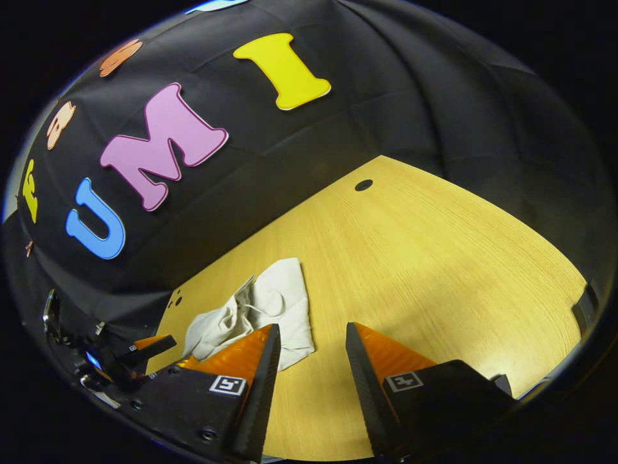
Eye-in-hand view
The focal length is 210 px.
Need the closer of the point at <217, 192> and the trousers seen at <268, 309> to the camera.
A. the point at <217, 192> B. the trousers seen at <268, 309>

B.

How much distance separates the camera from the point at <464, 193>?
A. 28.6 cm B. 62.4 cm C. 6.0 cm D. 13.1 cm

A.

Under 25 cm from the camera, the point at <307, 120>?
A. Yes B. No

B.

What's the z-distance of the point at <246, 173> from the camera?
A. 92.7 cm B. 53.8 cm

B.

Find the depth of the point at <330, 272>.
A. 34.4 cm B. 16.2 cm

A.

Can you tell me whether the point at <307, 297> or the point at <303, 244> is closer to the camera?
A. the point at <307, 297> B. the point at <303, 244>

A.

